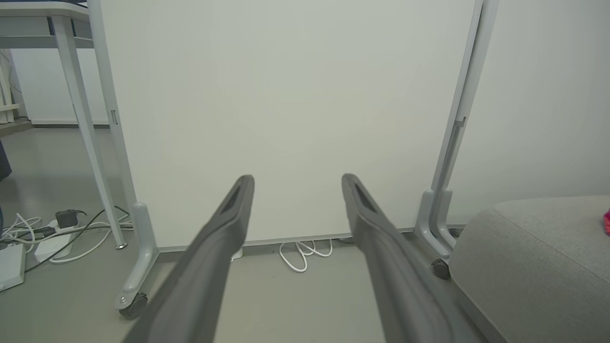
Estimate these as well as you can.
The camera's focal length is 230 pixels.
Operator: In three-dimensional space, how far apart are point [85, 238] and point [81, 204]?
[A] 338 millimetres
[B] 221 millimetres
Robot: A
Operator: Find the distance between point [512, 24] and the camera.
[A] 1056 millimetres
[B] 666 millimetres
Robot: B
Operator: Give me the depth of point [81, 204].
[A] 1101 millimetres
[B] 633 millimetres
Robot: A
Operator: Is point [107, 317] nearer the camera than point [85, 238], or is it the reverse?
[A] point [107, 317]
[B] point [85, 238]
Robot: A
Operator: the depth at point [533, 204]?
[A] 300 millimetres
[B] 166 millimetres
[C] 540 millimetres
Robot: C
Operator: What is the true 3D distance from point [107, 317] to point [128, 66]?
[A] 1036 millimetres
[B] 666 millimetres
Robot: B
Operator: Give the 3D distance separating point [429, 198] and point [533, 204].
[A] 326 millimetres
[B] 138 millimetres
[C] 212 millimetres
[D] 499 millimetres
Robot: A
